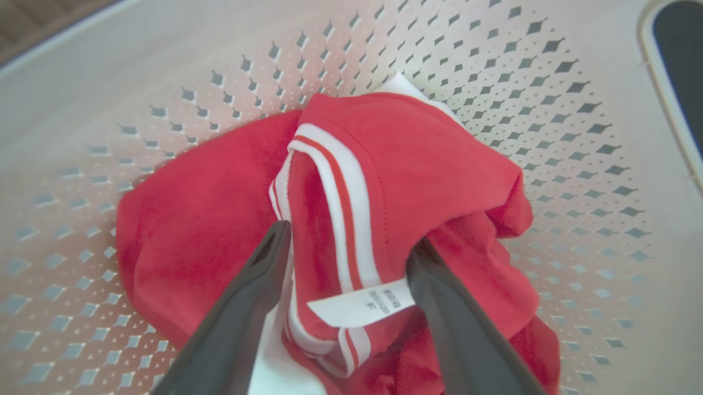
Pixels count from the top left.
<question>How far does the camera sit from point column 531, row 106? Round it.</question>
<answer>6 in.</answer>
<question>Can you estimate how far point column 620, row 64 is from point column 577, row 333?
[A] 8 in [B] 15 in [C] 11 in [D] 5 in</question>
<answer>D</answer>
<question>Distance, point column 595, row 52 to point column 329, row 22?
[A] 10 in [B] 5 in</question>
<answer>B</answer>
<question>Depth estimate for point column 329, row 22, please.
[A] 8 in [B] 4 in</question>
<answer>B</answer>
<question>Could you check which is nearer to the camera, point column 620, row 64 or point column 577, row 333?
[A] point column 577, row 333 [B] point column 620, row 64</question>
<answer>B</answer>
